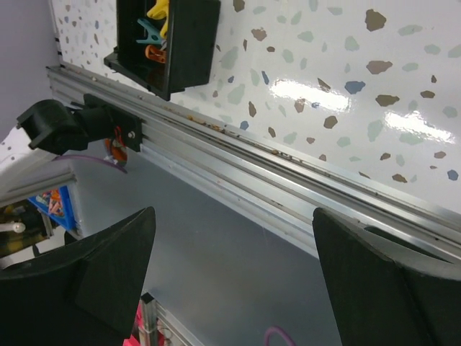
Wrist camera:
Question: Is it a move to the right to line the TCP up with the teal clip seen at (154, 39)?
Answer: no

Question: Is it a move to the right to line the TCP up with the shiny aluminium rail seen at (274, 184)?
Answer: yes

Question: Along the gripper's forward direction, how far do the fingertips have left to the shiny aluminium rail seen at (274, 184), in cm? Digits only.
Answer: 15.0

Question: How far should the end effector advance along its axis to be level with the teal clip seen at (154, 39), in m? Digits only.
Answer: 0.328

